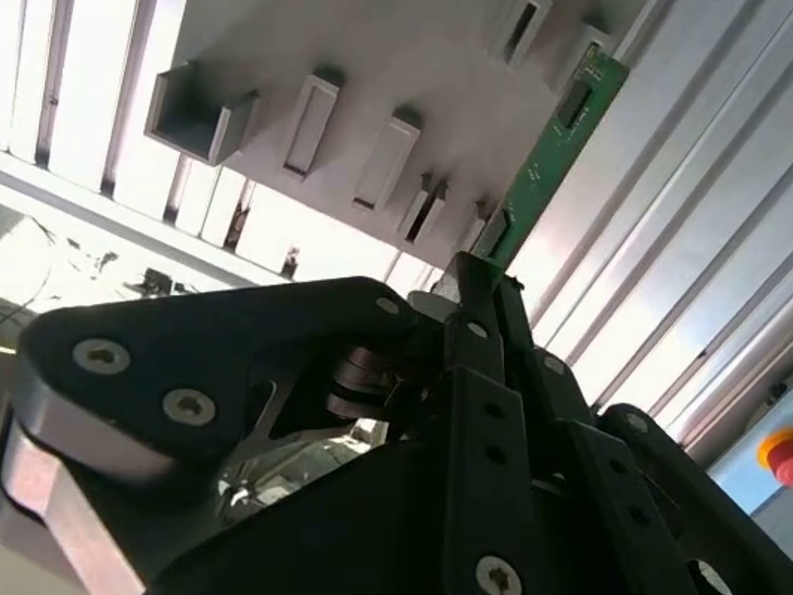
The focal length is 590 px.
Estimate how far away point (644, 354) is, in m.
0.409
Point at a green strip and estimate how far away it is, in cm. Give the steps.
Pixel: (598, 78)
Endpoints: (490, 259), (611, 58)
Span in pixels = √((611 - 490)² + (259 - 58)²) = 235 px
Physical span ≈ 6.0 cm
Depth = focal length · physical span / span in pixels = 590 · 6.0 / 235 = 15.1 cm
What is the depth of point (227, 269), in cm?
38.6
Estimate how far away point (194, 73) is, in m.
0.312
